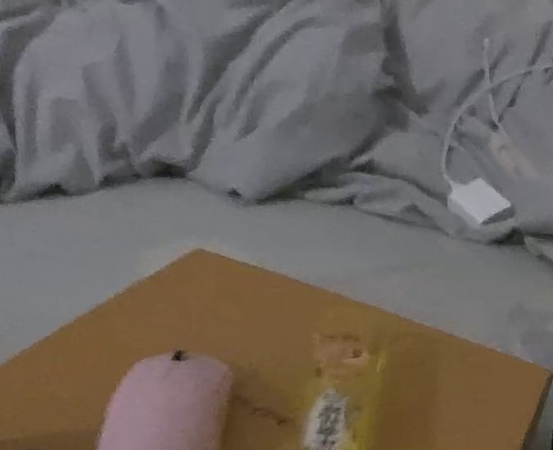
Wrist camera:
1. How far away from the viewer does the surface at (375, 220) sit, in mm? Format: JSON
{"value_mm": 661}
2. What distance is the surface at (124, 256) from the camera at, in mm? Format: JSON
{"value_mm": 582}
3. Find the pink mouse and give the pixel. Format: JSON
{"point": [165, 436]}
